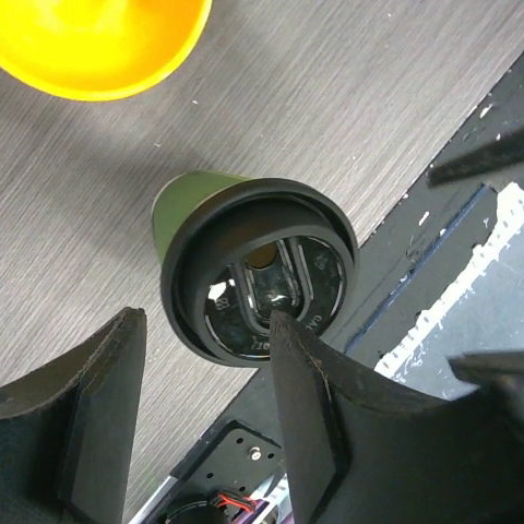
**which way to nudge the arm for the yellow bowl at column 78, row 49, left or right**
Left.

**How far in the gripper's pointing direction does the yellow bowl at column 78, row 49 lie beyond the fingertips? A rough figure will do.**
About 5in.

